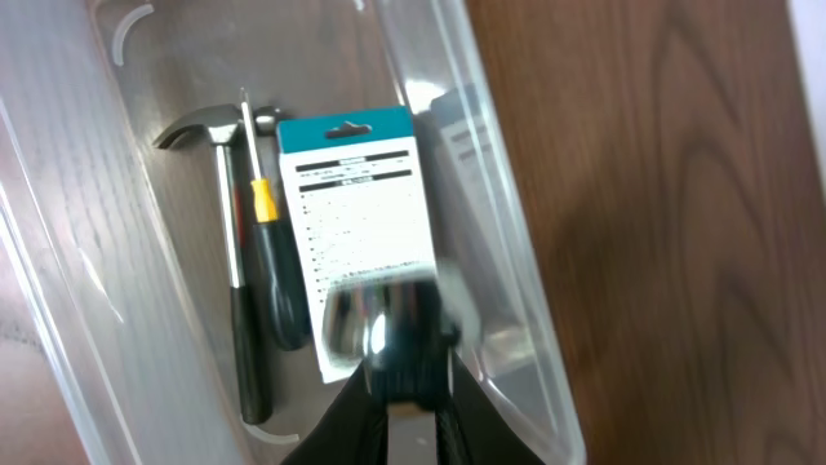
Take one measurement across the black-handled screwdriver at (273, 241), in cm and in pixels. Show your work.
True span ≈ 15.4 cm
Endpoints: (246, 92), (294, 349)
Span in pixels = sqrt((294 - 246)^2 + (349 - 92)^2) = 261 px
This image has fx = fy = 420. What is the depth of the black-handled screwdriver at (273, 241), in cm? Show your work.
Distance = focal length * true span / span in pixels = 420 * 15.4 / 261 = 24.8 cm
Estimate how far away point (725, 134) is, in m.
0.31
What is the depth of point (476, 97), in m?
0.18
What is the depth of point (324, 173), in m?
0.23
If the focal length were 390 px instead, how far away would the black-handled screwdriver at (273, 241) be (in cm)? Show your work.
Distance = focal length * true span / span in pixels = 390 * 15.4 / 261 = 23.0 cm
